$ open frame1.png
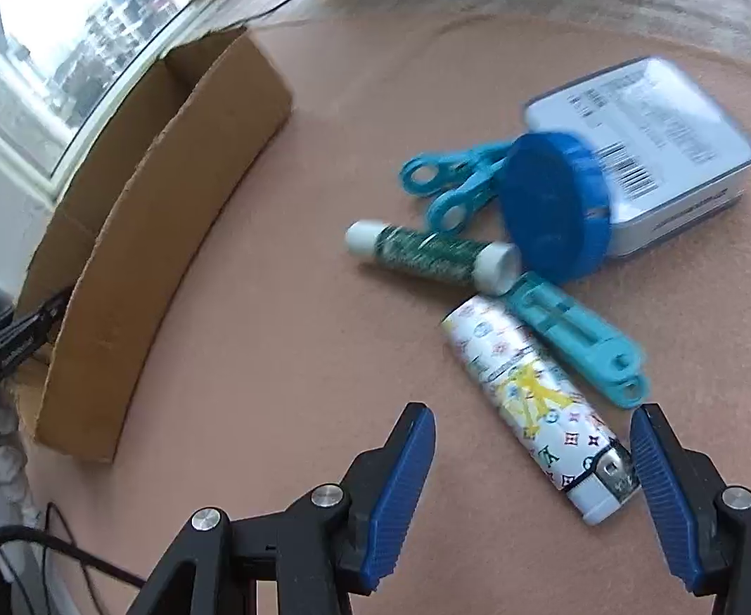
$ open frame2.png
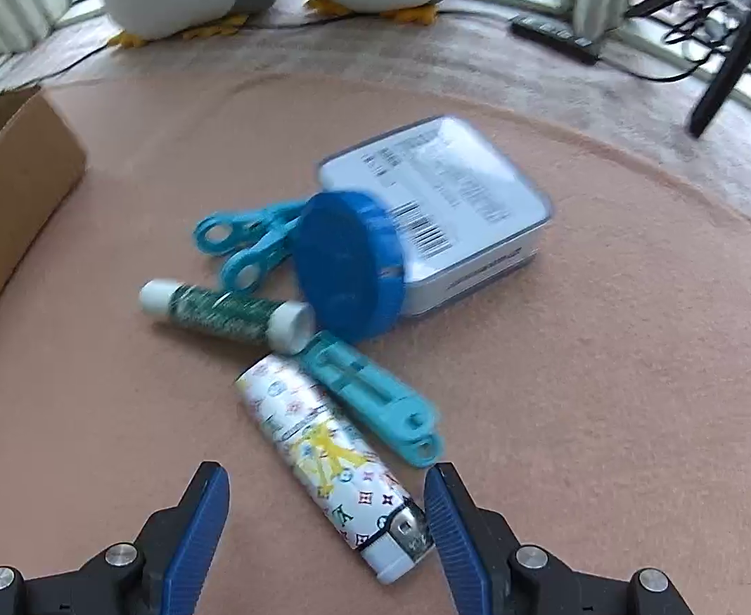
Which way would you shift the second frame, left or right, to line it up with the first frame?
right

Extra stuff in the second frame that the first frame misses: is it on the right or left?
right

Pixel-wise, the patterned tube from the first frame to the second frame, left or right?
left

